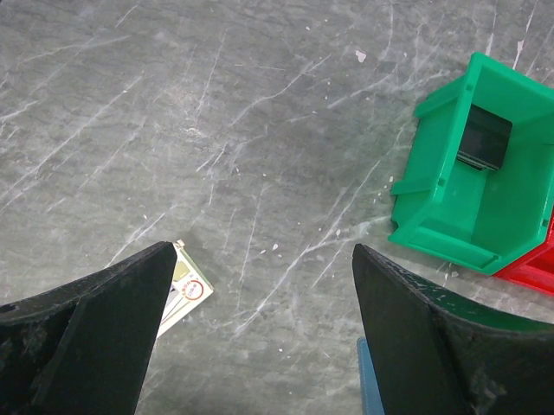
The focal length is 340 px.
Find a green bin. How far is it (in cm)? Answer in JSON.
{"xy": [470, 216], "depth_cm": 37.8}
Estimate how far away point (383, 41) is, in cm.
36.7
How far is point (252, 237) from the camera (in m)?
0.333
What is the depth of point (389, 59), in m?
0.368
